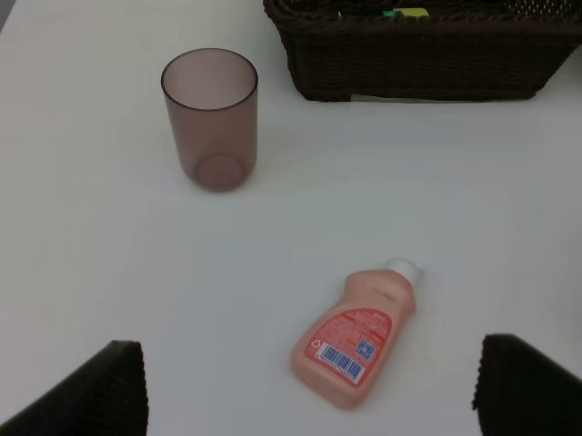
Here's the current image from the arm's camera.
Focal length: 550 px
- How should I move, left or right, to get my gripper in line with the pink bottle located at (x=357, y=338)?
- right
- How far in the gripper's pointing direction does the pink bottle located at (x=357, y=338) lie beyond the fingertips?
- around 7.9in
